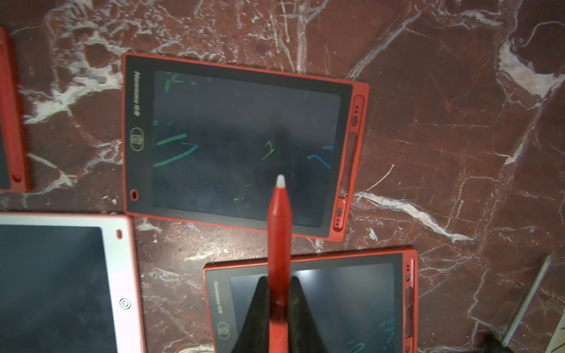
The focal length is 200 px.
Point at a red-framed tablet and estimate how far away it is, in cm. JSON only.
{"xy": [222, 126], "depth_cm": 18.8}
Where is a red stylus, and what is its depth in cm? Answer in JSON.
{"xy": [279, 218], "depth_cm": 8.3}
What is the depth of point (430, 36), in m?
0.176
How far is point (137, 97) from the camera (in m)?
0.184
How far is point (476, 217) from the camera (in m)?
0.200
